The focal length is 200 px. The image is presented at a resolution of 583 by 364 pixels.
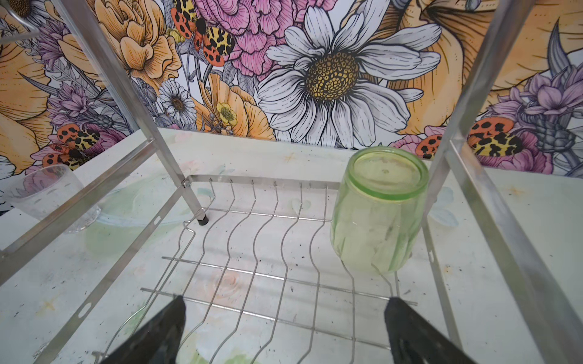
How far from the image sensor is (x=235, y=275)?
0.896ft

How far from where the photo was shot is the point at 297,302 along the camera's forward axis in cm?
24.1

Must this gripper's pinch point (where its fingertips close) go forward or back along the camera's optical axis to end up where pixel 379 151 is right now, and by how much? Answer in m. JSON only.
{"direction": "forward", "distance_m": 0.086}

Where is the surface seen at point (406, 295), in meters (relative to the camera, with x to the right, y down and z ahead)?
(0.139, 0.110, 0.234)

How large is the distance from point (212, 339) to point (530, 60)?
53.0 centimetres

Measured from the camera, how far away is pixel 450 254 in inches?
10.26

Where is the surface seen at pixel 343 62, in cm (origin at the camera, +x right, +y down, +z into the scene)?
(10.4, -21.9, 36.7)

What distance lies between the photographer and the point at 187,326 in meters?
0.238

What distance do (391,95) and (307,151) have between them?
18.4 cm

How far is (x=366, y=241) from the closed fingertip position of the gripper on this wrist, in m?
0.110

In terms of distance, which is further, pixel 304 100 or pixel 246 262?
pixel 304 100

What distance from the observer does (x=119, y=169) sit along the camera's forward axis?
21.1 cm

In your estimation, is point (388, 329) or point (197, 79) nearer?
point (388, 329)

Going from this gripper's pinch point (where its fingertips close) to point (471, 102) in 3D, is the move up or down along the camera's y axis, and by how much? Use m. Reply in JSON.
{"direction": "up", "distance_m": 0.114}

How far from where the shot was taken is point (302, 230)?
31.1cm

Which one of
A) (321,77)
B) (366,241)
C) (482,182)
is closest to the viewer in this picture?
(482,182)

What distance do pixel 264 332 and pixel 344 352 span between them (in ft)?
0.279

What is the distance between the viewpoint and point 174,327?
0.081 m

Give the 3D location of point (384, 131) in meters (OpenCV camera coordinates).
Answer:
(0.202, -0.117, 0.417)

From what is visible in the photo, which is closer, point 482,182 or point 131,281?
point 482,182

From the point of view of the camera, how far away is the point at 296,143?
51.8cm

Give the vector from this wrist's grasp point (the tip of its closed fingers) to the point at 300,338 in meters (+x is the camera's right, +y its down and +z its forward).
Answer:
(0.016, 0.094, 0.123)

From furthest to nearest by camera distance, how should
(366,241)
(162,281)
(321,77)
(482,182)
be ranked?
(321,77) > (162,281) > (366,241) > (482,182)

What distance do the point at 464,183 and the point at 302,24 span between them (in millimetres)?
353

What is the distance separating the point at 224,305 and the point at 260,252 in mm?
76

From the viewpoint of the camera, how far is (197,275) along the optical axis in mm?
280

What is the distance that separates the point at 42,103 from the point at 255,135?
51.0 cm
